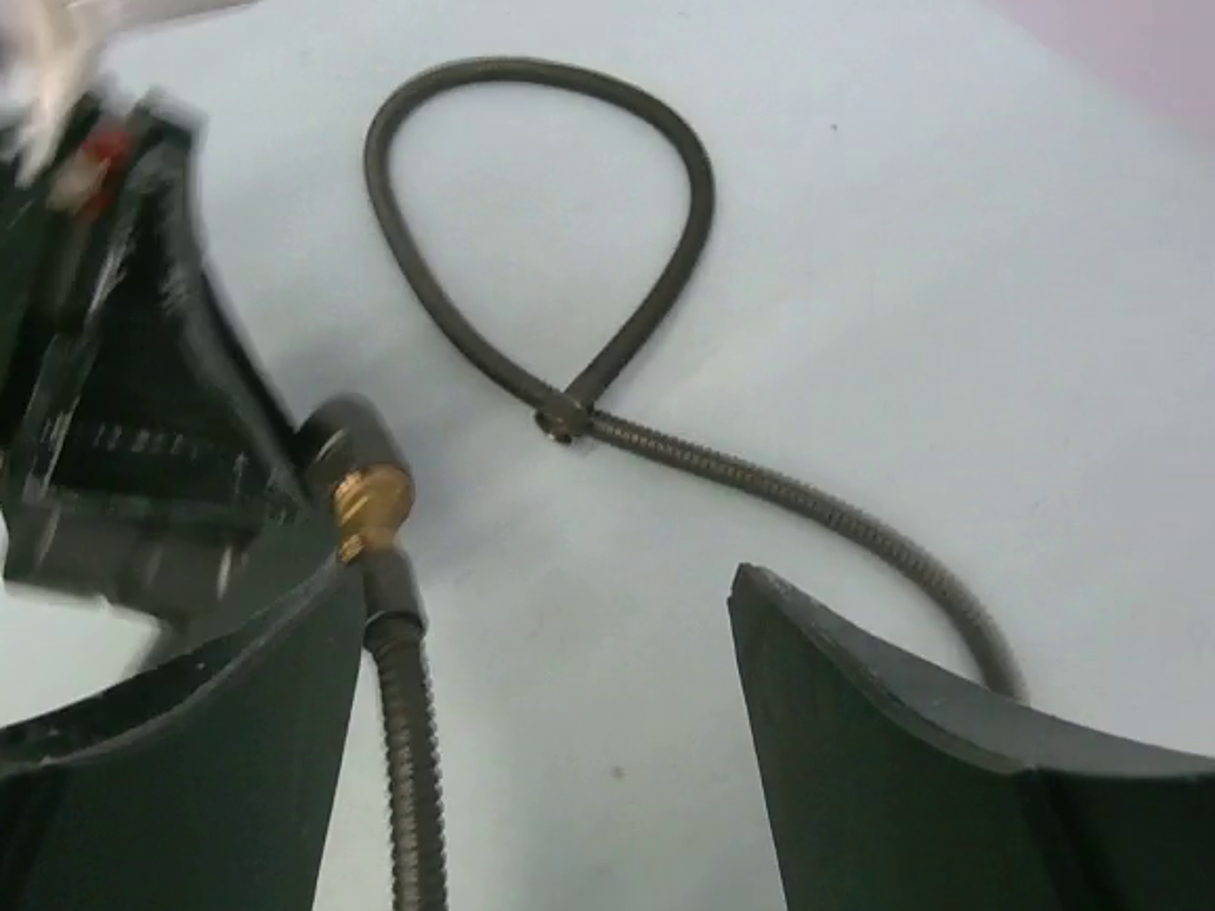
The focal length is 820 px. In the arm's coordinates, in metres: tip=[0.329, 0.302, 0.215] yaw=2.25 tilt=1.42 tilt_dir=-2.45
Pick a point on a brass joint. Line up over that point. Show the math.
Brass joint: pixel (372, 500)
Going straight down, the gripper lands at: (596, 788)
Gap right in the image ~ -0.063 m
Gap up in the image ~ 0.067 m
Image right, in the arm's axes = (cos(yaw), sin(yaw)) = (cos(2.25), sin(2.25)) = (-0.628, 0.778)
Image up, in the arm's axes = (-sin(yaw), cos(yaw)) = (-0.778, -0.628)
Move = gap right * image right + gap up * image up = -0.063 * (-0.628, 0.778) + 0.067 * (-0.778, -0.628) = (-0.013, -0.091) m
Goal = tip + move = (0.329, 0.302) + (-0.013, -0.091) = (0.316, 0.211) m
Length of the move = sqrt((-0.013)**2 + (-0.091)**2) = 0.092 m
Lined up before the move (within 0.02 m)? 0.092 >= 0.02, so no
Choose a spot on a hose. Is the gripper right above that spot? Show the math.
Hose: pixel (569, 416)
Going straight down, the gripper lands at: (596, 788)
Gap right in the image ~ -0.006 m
Gap up in the image ~ 0.154 m
Image right, in the arm's axes = (cos(yaw), sin(yaw)) = (cos(2.25), sin(2.25)) = (-0.628, 0.778)
Image up, in the arm's axes = (-sin(yaw), cos(yaw)) = (-0.778, -0.628)
Move = gap right * image right + gap up * image up = -0.006 * (-0.628, 0.778) + 0.154 * (-0.778, -0.628) = (-0.116, -0.101) m
Goal = tip + move = (0.329, 0.302) + (-0.116, -0.101) = (0.213, 0.201) m
Length of the move = sqrt((-0.116)**2 + (-0.101)**2) = 0.154 m
Lined up (within 0.02 m)? 0.154 >= 0.02, so no
